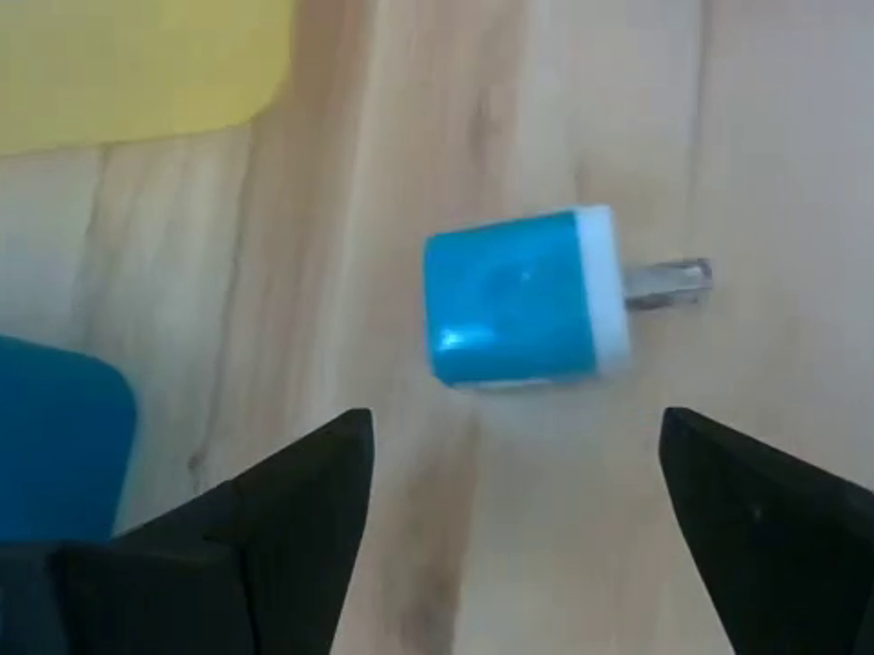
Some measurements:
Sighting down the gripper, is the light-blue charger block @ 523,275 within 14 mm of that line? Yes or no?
No
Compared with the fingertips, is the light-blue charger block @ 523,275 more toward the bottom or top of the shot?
Top
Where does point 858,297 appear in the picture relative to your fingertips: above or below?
Above
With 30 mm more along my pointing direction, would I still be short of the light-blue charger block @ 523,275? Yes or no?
No
